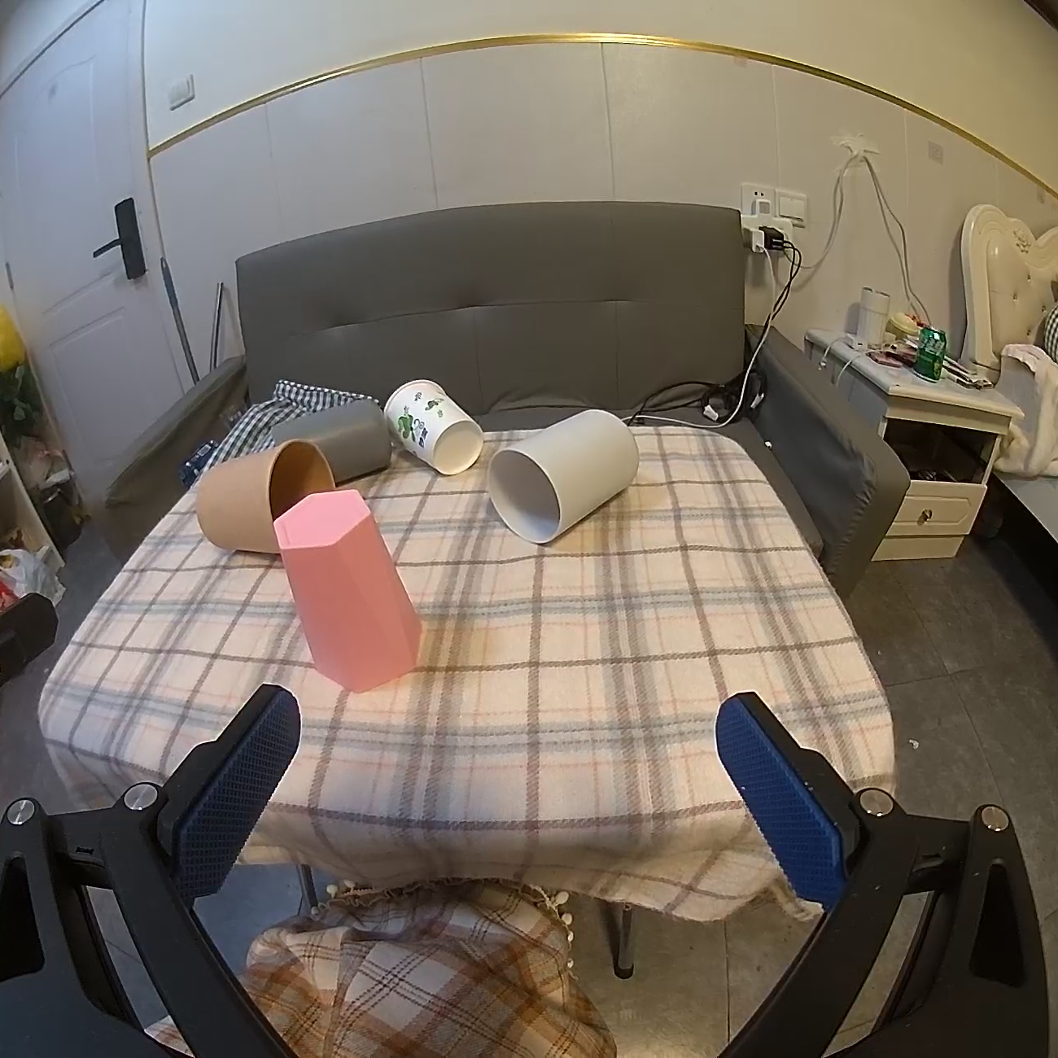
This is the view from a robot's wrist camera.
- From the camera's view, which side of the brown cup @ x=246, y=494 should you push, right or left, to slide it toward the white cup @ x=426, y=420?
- left
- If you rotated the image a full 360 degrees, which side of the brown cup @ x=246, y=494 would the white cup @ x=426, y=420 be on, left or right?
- right
